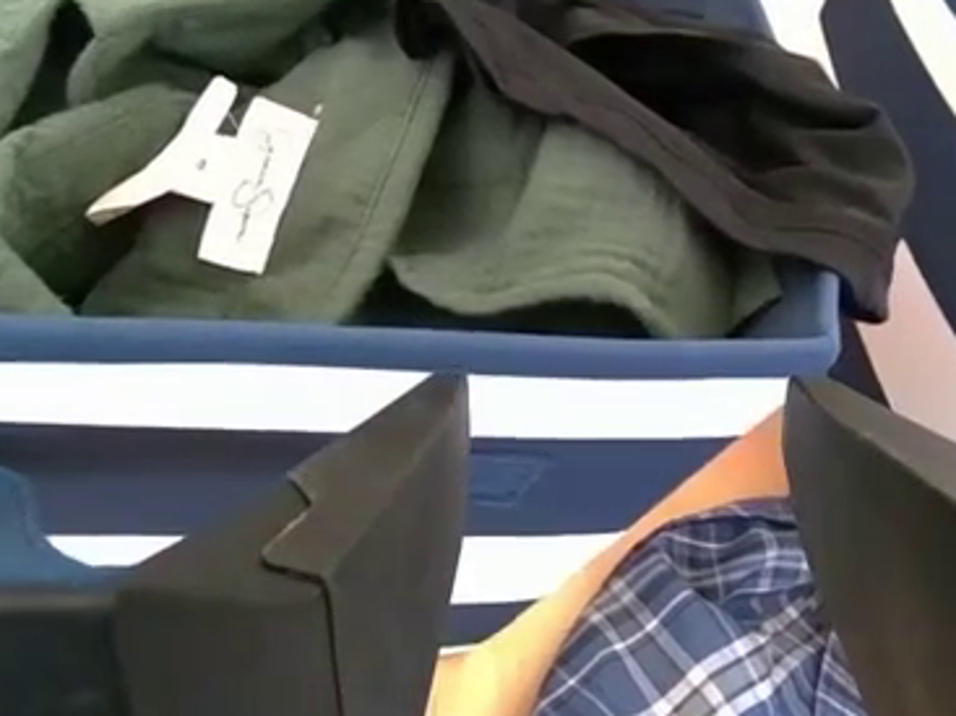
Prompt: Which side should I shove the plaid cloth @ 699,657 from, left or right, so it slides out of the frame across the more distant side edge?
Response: right

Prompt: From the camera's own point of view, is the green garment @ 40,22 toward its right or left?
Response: left

